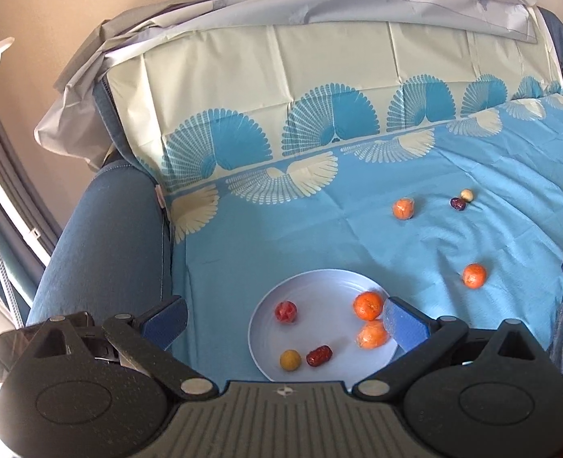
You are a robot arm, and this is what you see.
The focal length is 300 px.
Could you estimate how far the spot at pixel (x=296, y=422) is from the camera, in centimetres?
5.0 cm.

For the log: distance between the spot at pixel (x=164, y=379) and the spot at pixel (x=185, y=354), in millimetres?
355 mm.

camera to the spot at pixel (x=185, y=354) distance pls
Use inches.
14.7 in.

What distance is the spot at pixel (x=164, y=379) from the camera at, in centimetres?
6.2 cm.

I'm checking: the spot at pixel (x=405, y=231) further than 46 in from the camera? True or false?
False.

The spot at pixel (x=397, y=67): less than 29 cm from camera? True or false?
False.

